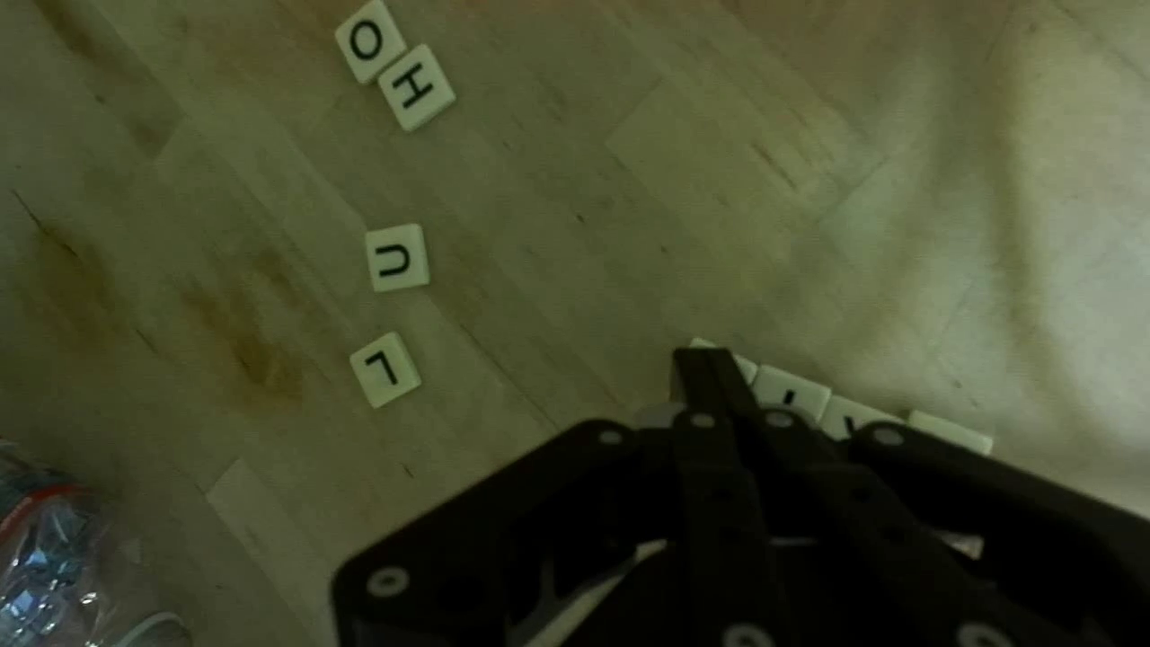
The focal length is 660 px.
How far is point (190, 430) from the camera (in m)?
0.24
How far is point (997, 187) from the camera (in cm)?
15.6
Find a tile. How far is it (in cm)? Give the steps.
Location: (413, 82)
Opposite edges: (400, 59), (432, 117)
Apparent span = sqrt((432 - 400)**2 + (117 - 59)**2) = 66 px
Physical span ~ 2.0 cm
Distance from the camera = focal length * physical span / apparent span = 660 * 2.0 / 66 = 20.0 cm
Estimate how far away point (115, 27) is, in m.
0.23
